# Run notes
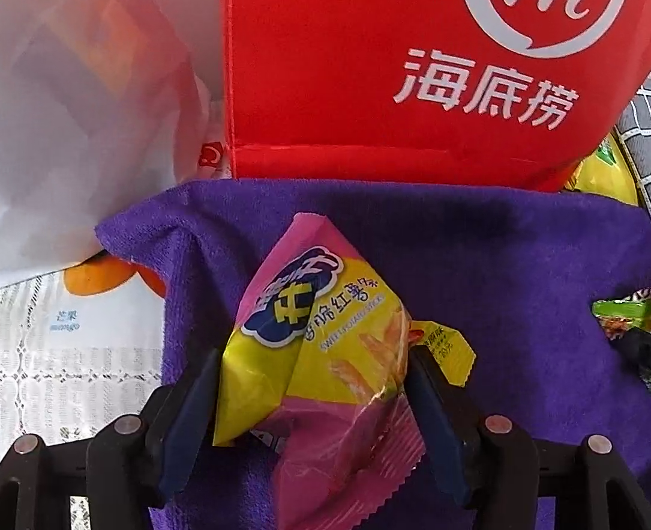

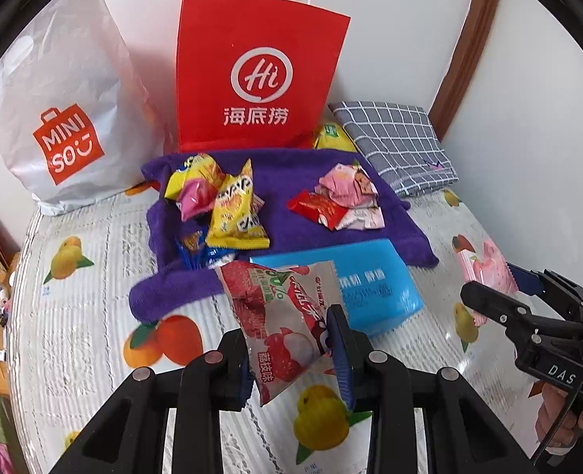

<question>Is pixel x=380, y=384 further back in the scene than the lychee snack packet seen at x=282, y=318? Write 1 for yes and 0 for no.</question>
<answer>0</answer>
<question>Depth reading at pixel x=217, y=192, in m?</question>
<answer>0.287</answer>
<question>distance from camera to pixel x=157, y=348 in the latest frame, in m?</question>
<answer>0.183</answer>
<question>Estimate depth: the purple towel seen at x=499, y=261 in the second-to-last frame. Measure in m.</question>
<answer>0.197</answer>
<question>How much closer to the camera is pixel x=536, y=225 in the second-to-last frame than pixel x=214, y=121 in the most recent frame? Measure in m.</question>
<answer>0.109</answer>
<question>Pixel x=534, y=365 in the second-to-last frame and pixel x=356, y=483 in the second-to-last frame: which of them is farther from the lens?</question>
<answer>pixel x=534, y=365 in the second-to-last frame</answer>
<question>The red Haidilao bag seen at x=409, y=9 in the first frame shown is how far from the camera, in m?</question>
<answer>0.099</answer>
